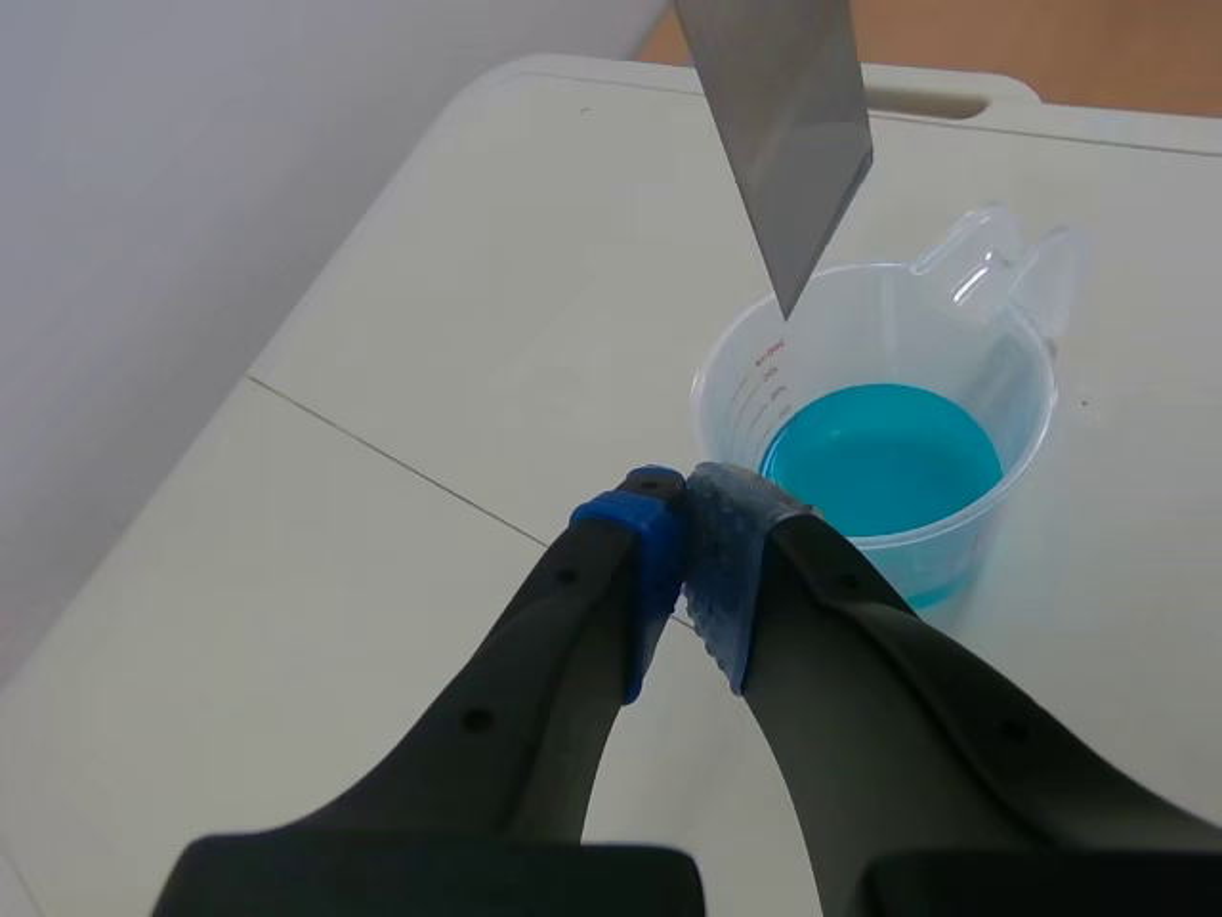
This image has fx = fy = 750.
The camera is 267 mm above the table.
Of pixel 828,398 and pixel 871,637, pixel 828,398 is lower.
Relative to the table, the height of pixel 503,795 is 208 mm.
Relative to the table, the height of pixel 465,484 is 0 mm.
